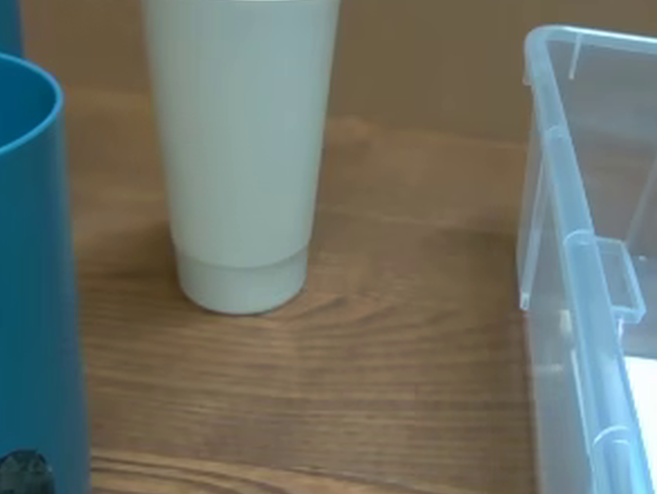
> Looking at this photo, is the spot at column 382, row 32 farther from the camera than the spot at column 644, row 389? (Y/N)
Y
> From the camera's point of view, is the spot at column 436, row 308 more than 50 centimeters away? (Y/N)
N
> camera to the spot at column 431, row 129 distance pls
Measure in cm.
roughly 60.8 centimeters
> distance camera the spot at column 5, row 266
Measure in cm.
roughly 18.5 centimeters
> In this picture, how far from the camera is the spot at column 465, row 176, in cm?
roughly 53.4 centimeters
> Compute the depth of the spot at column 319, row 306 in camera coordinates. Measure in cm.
roughly 39.8 centimeters
